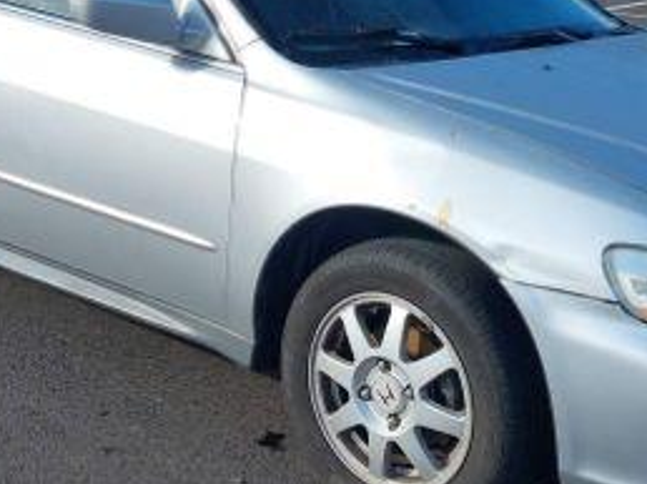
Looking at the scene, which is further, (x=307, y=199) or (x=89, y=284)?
(x=89, y=284)

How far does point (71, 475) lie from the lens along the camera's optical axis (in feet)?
10.6

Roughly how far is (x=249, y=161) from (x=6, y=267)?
114 centimetres

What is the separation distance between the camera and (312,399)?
122 inches

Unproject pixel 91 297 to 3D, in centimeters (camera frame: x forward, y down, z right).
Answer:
(364, 15, -65)

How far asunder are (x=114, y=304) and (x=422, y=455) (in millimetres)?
1087

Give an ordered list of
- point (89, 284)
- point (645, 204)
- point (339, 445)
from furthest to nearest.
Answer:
point (89, 284) → point (339, 445) → point (645, 204)

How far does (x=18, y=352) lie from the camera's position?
3913 mm

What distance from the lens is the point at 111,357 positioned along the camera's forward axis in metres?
3.90

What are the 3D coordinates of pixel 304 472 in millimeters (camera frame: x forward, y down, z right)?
(3269, 583, -46)

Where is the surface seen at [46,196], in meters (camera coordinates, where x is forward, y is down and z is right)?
(3.58, -0.13, -0.77)

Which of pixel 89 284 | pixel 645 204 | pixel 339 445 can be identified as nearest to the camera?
pixel 645 204

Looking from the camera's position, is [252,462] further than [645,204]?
Yes

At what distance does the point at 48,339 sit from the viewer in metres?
4.01

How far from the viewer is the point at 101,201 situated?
343 centimetres

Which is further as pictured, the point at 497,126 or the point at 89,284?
the point at 89,284

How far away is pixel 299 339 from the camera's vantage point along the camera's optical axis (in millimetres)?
3070

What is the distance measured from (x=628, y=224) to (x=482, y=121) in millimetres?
465

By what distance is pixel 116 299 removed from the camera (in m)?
3.55

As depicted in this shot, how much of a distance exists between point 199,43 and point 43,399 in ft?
3.67

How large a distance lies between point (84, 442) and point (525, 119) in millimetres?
1438

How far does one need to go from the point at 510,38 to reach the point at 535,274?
46.0 inches

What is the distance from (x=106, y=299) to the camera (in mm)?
3583
